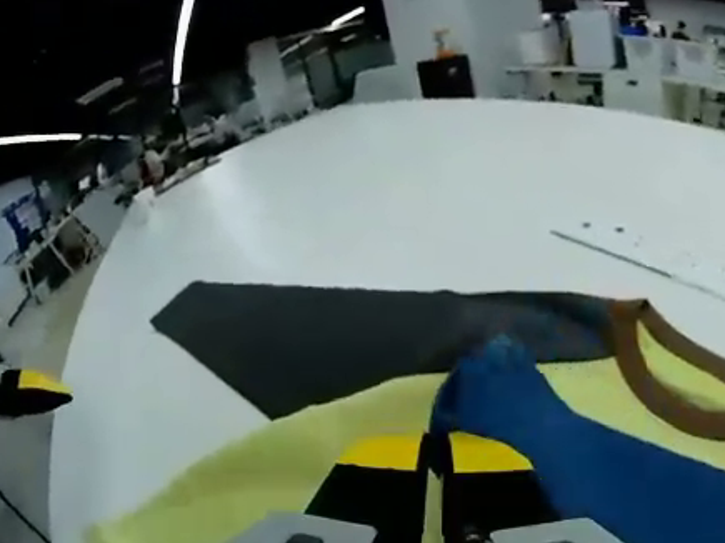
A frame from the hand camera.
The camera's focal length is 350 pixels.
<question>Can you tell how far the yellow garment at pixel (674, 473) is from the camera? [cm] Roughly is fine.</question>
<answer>9 cm.</answer>
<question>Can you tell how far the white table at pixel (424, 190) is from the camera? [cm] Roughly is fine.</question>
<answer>45 cm.</answer>
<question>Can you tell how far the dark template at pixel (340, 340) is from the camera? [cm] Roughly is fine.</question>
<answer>26 cm.</answer>
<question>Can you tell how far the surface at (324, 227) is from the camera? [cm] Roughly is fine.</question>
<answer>44 cm.</answer>
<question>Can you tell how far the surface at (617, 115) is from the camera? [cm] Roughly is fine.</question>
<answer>57 cm.</answer>
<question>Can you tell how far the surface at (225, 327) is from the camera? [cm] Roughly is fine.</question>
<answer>32 cm.</answer>
